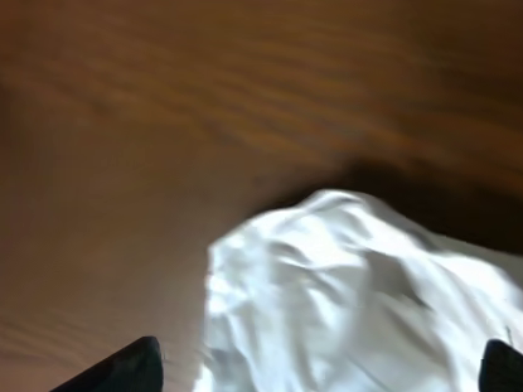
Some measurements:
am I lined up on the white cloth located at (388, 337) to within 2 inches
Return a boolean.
False
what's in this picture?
a blurry close-up of a crumpled white cloth on a dark brown wooden surface, with black gripper tips at the bottom corners.
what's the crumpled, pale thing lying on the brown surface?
a white cloth
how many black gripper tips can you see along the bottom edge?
two
